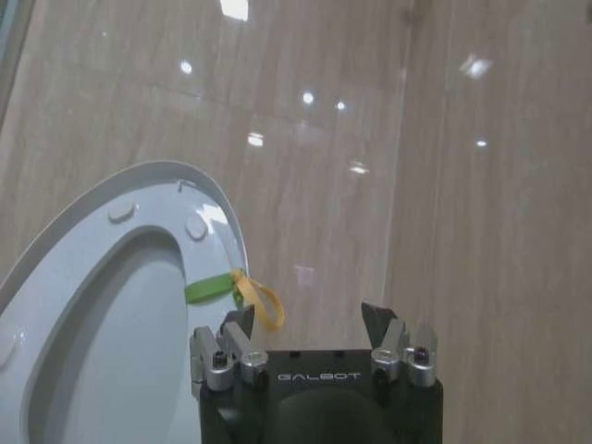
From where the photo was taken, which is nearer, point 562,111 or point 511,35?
point 562,111

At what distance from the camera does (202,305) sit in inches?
17.94

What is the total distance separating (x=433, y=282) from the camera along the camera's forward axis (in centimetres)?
54.8

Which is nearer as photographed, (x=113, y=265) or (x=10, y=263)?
(x=113, y=265)

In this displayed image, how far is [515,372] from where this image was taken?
1.104ft

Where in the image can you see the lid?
(111, 304)

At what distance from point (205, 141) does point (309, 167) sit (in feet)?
0.940

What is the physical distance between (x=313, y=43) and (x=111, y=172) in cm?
61.7

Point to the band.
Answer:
(231,288)

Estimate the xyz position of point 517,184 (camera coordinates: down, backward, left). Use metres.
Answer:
(-0.039, -0.376, -0.276)

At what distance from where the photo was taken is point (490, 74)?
18.41 inches

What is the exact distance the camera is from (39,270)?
1.489 ft

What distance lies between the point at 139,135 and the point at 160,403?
56.0cm

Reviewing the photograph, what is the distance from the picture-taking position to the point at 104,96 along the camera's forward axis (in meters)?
0.806

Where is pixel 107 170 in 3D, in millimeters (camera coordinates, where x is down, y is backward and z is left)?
(-112, -799, 513)

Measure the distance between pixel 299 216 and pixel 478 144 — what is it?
45.1 centimetres

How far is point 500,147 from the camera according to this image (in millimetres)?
417

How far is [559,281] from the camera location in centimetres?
30.1

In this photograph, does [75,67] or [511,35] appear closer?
[511,35]
